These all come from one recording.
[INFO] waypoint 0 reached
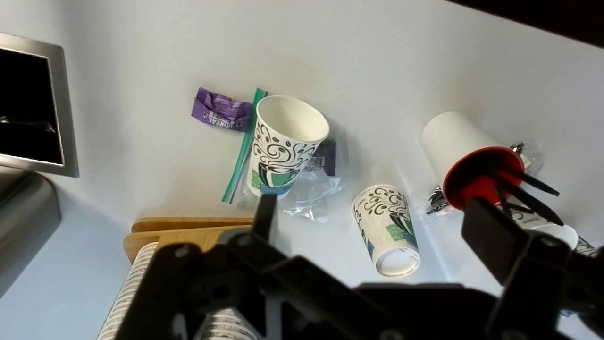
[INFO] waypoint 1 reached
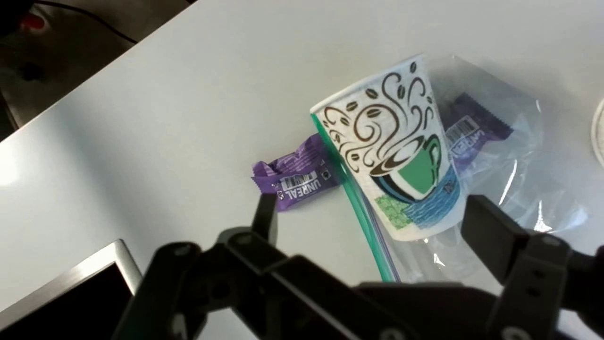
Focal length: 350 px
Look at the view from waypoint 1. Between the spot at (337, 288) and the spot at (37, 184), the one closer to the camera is the spot at (337, 288).
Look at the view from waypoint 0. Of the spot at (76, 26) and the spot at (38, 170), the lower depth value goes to the spot at (76, 26).
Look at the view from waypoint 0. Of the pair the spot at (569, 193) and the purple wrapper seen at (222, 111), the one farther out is the spot at (569, 193).
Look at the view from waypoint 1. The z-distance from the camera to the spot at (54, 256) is 36.1 centimetres.
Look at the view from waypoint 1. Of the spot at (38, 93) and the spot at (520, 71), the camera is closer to the spot at (520, 71).
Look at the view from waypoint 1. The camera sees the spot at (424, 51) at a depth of 28.6 centimetres.
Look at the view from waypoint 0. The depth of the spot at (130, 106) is 43.9 centimetres.
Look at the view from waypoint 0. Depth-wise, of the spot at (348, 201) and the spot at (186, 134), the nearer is the spot at (186, 134).
